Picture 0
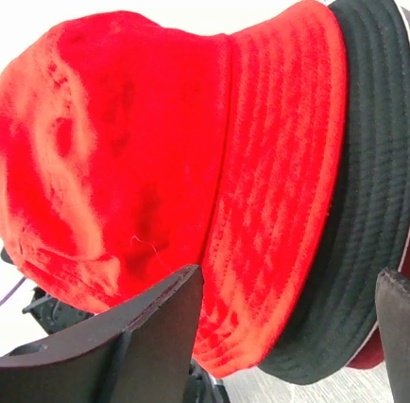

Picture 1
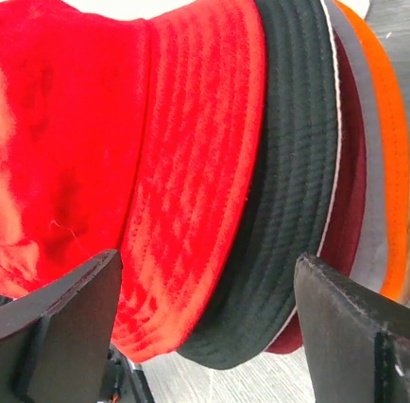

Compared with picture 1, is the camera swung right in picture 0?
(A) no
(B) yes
A

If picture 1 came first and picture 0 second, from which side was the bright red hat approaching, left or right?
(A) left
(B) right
A

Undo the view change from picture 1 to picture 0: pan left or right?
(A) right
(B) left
A

